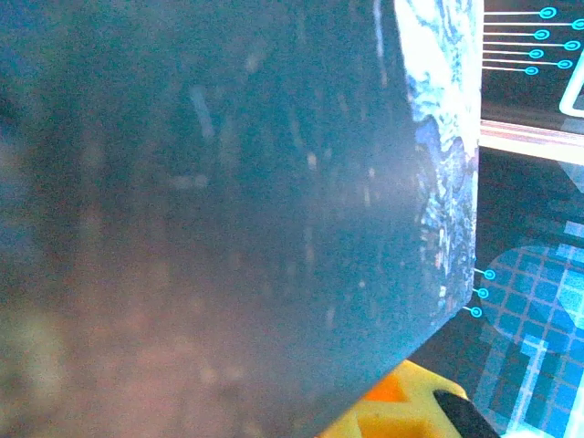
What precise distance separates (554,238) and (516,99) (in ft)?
0.845

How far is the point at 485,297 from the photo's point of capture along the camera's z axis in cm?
64.6

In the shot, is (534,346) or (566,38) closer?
(566,38)

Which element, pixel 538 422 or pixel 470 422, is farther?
pixel 538 422

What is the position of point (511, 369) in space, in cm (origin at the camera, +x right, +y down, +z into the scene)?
(37.3, 25.6, 59.7)

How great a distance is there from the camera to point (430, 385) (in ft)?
0.208

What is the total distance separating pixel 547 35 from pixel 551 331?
46.4 centimetres

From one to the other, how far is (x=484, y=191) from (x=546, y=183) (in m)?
0.105

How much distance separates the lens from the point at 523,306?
0.618 metres

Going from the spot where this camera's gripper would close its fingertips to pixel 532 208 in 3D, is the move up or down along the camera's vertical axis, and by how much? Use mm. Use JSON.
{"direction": "up", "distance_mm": 53}

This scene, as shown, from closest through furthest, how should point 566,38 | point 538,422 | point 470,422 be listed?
point 470,422, point 566,38, point 538,422

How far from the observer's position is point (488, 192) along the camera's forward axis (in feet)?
2.297

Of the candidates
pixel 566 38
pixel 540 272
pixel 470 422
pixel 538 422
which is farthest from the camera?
pixel 540 272

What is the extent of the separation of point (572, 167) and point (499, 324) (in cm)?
32.2

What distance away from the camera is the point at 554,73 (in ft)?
1.767

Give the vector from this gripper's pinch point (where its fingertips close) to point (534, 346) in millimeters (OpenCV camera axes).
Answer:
(409, 182, 501)

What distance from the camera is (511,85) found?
597mm

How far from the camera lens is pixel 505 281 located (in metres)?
0.641

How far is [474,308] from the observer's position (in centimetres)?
64.8

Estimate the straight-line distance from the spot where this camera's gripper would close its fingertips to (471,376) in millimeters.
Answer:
656

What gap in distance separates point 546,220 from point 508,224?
0.198 feet

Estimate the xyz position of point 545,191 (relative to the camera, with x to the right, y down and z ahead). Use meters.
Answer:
(0.475, -0.051, 0.659)

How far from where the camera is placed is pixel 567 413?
21.71 inches

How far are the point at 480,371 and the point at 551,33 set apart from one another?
53.8cm

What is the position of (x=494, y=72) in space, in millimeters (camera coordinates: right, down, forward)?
(337, -243, 586)

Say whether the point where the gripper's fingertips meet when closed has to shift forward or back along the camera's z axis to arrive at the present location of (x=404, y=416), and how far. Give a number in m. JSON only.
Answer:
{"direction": "back", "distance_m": 0.038}
